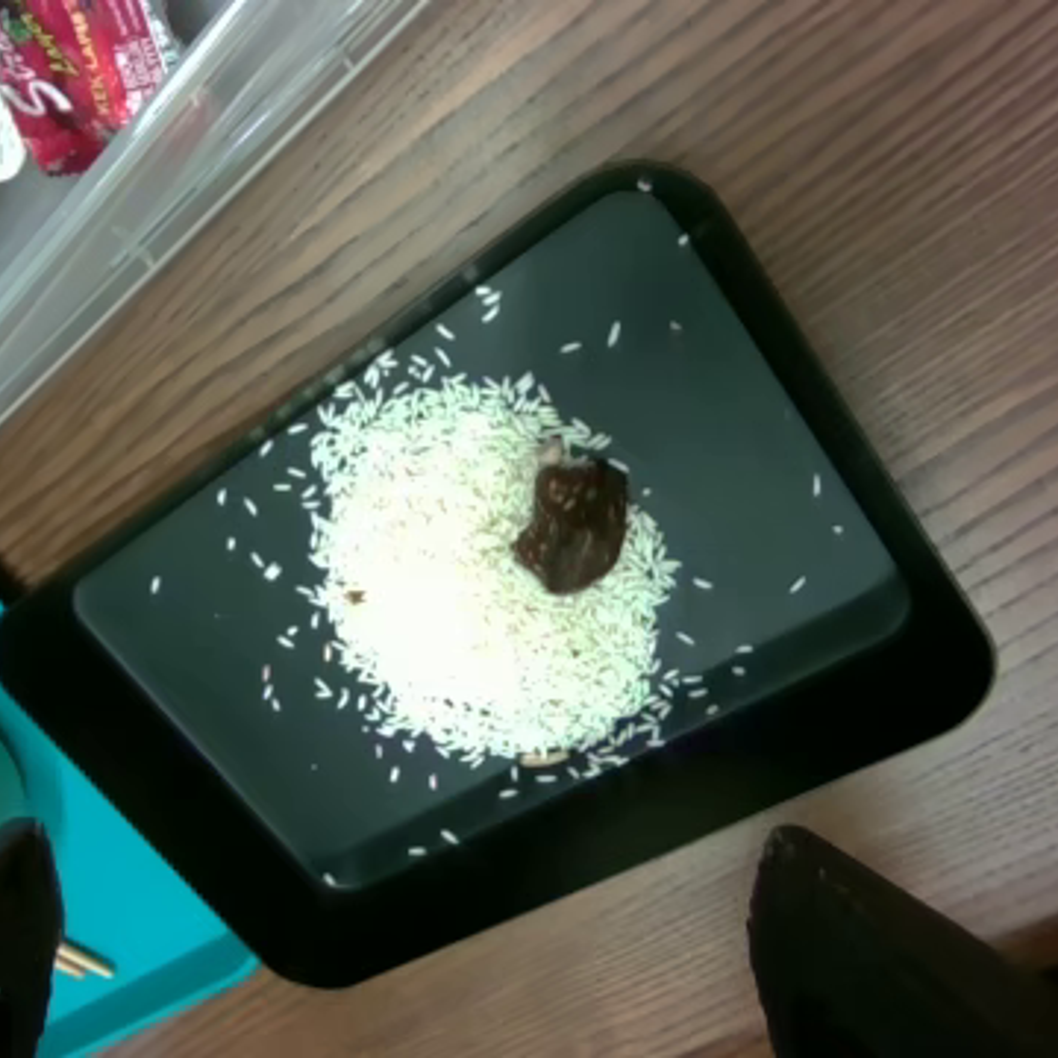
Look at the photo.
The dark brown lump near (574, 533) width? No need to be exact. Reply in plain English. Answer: 27mm or so.
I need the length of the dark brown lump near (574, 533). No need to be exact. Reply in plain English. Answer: About 42mm.
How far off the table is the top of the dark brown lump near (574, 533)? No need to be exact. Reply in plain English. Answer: Its top is 25mm up.
